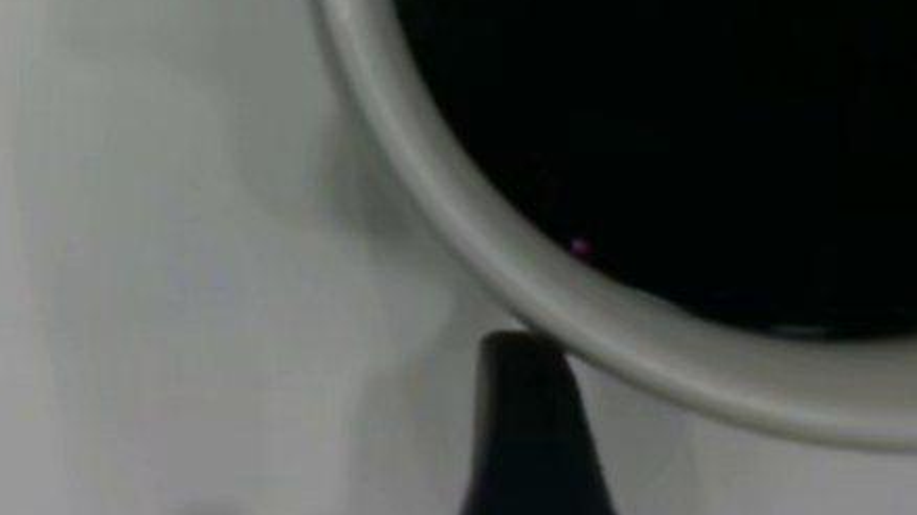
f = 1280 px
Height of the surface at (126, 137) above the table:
0 millimeters
